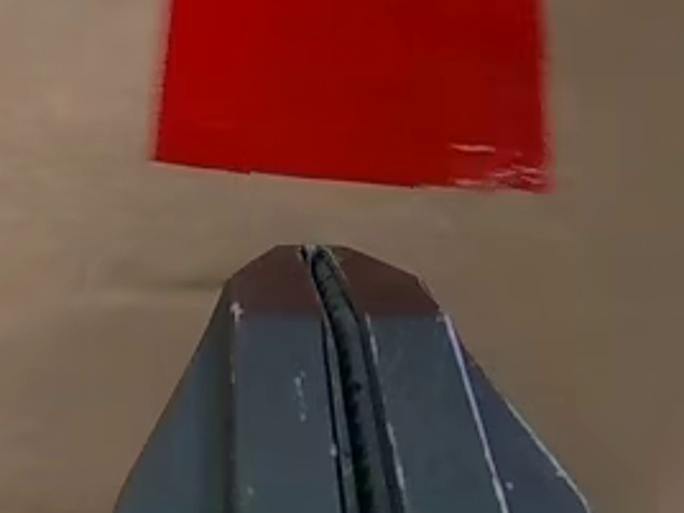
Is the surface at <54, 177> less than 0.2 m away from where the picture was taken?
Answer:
yep
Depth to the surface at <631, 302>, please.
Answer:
0.108 m
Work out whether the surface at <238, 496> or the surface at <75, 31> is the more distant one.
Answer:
the surface at <75, 31>
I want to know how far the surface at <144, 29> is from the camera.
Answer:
0.107 m
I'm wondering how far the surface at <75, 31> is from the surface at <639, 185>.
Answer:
0.063 m
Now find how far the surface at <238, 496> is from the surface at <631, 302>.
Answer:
0.060 m
